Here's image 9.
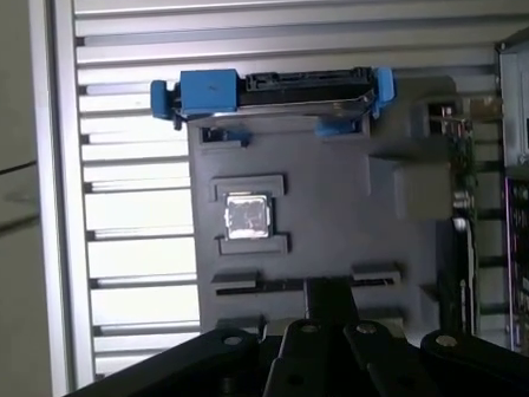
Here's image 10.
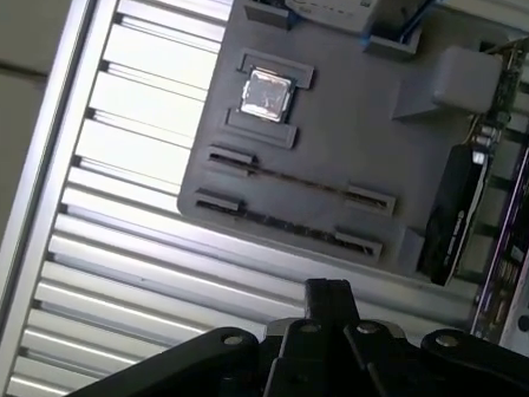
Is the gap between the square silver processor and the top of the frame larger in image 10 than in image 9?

No

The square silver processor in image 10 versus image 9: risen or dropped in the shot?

Risen

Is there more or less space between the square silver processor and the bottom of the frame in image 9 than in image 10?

Less

